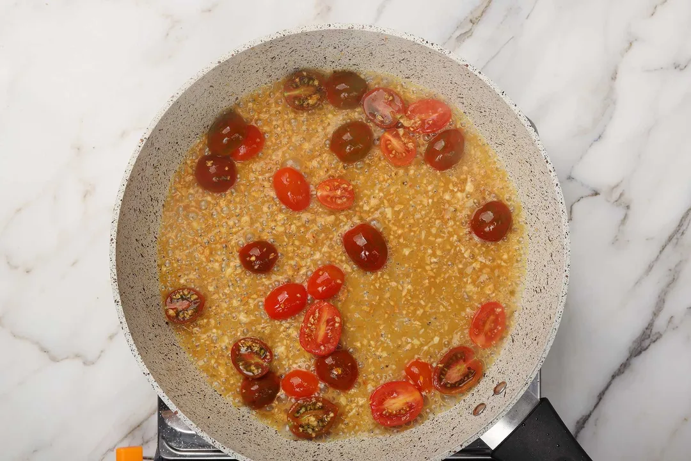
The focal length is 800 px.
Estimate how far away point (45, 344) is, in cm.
53.7
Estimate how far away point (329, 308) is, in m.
0.480
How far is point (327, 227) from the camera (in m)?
0.489
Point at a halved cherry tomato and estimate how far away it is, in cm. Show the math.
Pixel: (320, 328)
Edge pixels: (316, 355), (325, 301)
Apparent span = √((325 - 316)² + (355 - 301)²) = 55 px
True span ≈ 3.3 cm
Distance from the camera = focal length × true span / apparent span = 800 × 3.3 / 55 = 48.0 cm
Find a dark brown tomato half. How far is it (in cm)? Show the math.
Pixel: (311, 417)
Edge pixels: (288, 425), (337, 408)
Apparent span = √((337 - 288)² + (425 - 408)²) = 52 px
True span ≈ 3.1 cm
Distance from the camera = focal length × true span / apparent span = 800 × 3.1 / 52 = 47.7 cm
